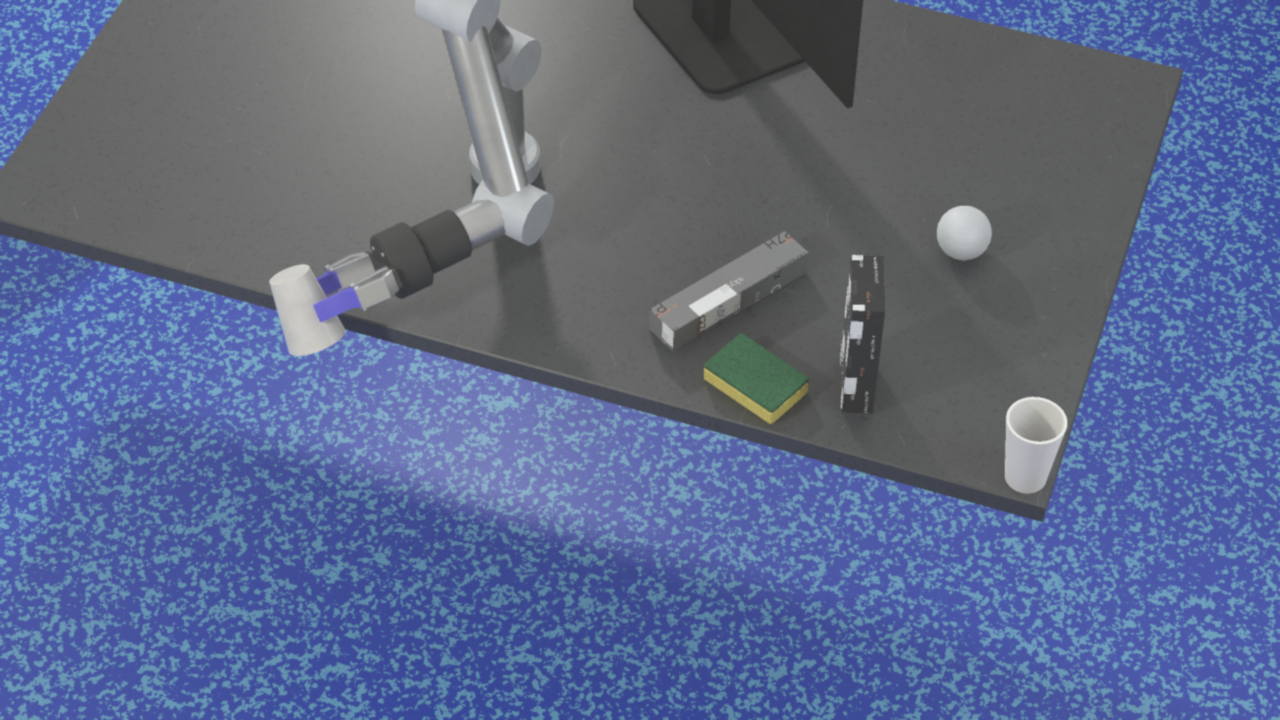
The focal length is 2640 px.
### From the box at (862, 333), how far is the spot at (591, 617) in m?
I get 0.98 m.

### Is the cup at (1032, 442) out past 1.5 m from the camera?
yep

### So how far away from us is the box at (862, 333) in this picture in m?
2.99 m, roughly.

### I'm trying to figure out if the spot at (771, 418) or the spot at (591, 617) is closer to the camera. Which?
The spot at (771, 418) is closer.

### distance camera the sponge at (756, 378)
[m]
I'd estimate 3.09 m.

